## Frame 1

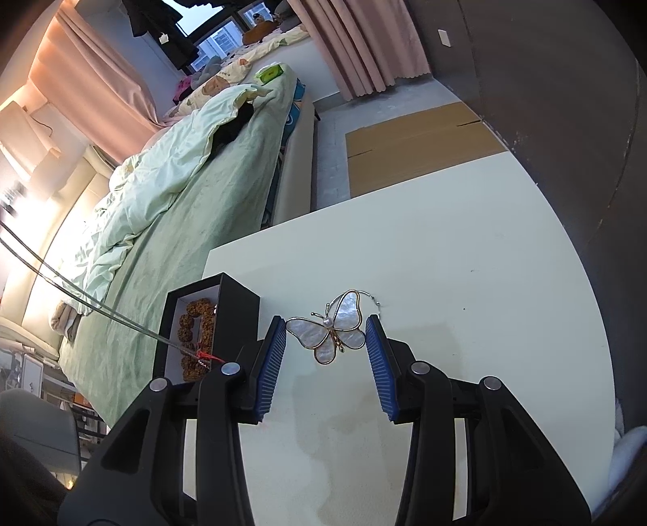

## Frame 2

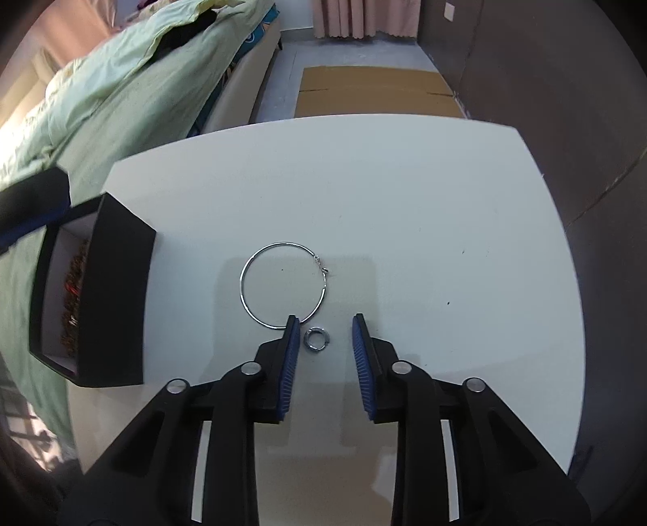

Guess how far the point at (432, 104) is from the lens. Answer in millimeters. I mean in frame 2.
Around 814 millimeters.
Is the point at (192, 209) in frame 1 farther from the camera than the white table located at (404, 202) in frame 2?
Yes.
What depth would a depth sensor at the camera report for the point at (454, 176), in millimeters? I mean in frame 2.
Around 155 millimeters.
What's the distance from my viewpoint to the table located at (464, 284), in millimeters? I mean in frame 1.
Around 180 millimeters.
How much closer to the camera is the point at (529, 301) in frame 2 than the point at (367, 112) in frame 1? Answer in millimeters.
1183 millimeters.
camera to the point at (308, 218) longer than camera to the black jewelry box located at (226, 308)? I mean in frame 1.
Yes.
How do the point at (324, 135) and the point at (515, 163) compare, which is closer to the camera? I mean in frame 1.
The point at (515, 163).
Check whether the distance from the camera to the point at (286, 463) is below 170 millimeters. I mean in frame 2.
Yes.
